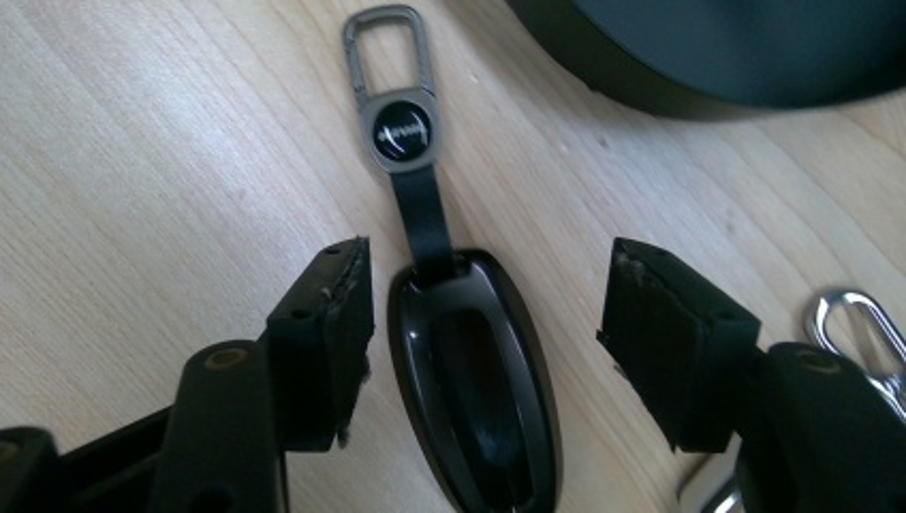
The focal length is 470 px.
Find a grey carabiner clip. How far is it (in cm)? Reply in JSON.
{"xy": [398, 112], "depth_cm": 11.9}
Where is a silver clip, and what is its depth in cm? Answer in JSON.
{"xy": [860, 300], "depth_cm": 14.3}
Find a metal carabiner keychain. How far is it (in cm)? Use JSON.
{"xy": [473, 379], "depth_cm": 12.3}
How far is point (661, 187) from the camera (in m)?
0.134
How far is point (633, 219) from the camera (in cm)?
13.6
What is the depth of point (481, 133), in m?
0.129
